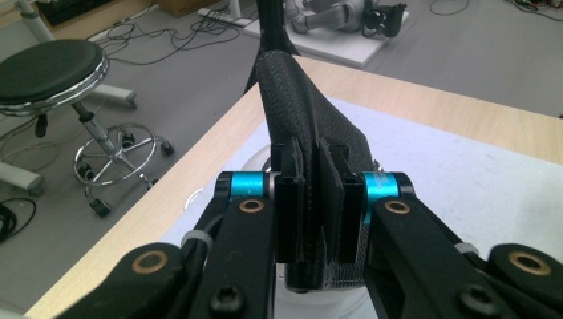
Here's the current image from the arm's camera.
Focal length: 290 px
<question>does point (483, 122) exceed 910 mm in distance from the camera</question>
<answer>no</answer>
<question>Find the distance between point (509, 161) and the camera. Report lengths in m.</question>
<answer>Depth: 0.342 m.</answer>
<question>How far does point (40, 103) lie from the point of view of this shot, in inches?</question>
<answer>I'd estimate 28.8 in.</answer>
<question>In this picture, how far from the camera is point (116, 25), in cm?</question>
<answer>210.4 cm or so.</answer>
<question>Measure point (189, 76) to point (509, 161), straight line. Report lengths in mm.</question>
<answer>Somewhere around 1576 mm.</answer>
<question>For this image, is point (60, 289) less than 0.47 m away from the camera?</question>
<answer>yes</answer>
